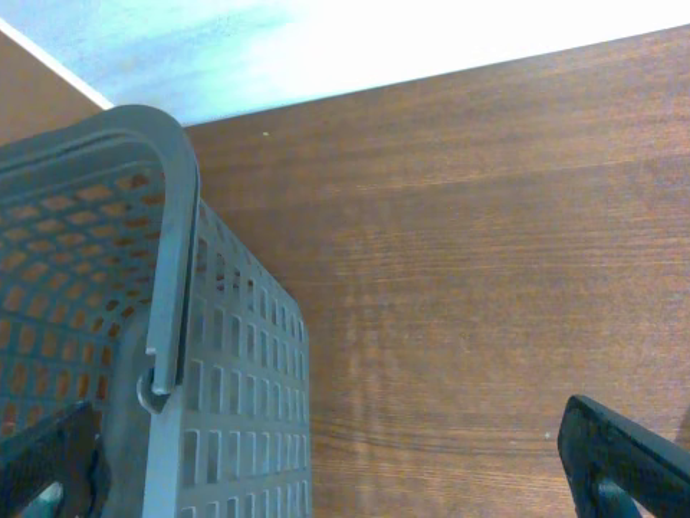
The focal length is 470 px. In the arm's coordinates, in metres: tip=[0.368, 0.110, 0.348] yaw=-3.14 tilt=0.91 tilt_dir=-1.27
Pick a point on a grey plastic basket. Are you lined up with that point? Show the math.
Grey plastic basket: pixel (71, 288)
Where the gripper would land if lowered vertically: (478, 451)
Gap right in the image ≈ -0.351 m
Gap up in the image ≈ 0.142 m
Image right, in the arm's axes = (cos(yaw), sin(yaw)) = (cos(-3.14), sin(-3.14)) = (-1.000, -0.002)
Image up, in the arm's axes = (-sin(yaw), cos(yaw)) = (0.002, -1.000)
Move = gap right · image right + gap up · image up = -0.351 · (-1.000, -0.002) + 0.142 · (0.002, -1.000) = (0.351, -0.141) m
Goal = tip + move = (0.368, 0.110) + (0.351, -0.141) = (0.719, -0.031) m
Distance to move = √(0.351² + (-0.141)²) = 0.378 m
Lined up (within 0.02 m)? 0.378 ≥ 0.02, so no
